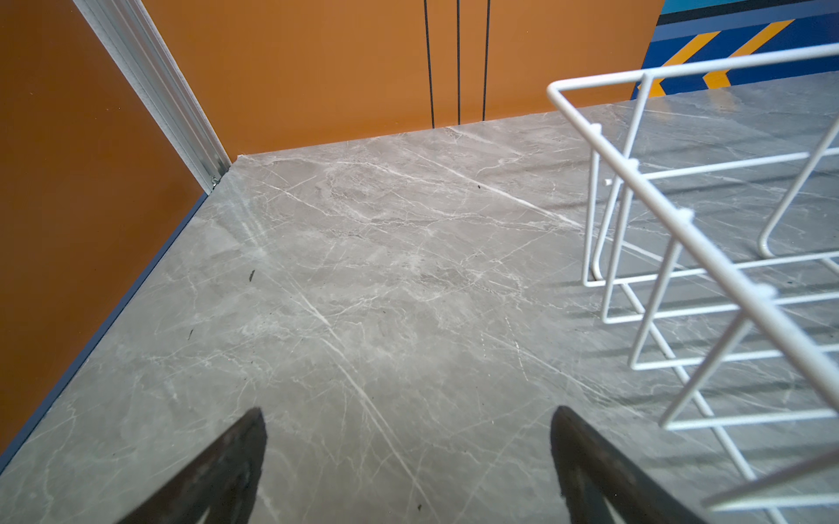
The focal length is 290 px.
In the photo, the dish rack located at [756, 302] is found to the right of the gripper.
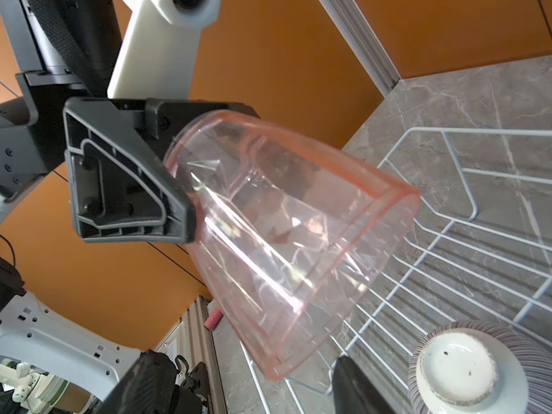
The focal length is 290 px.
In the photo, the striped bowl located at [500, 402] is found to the right of the gripper.
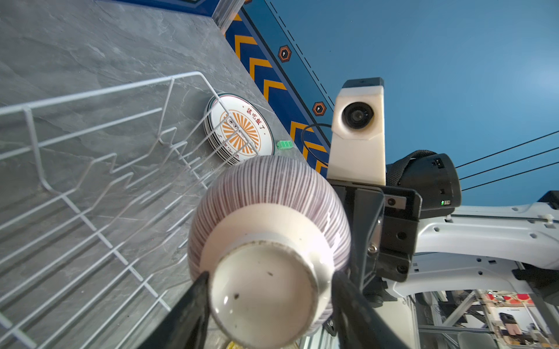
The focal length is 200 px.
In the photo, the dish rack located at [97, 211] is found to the left of the gripper.
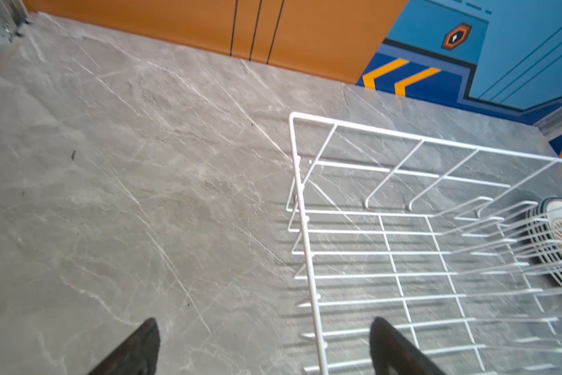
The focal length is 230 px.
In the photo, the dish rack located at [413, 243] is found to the right of the gripper.
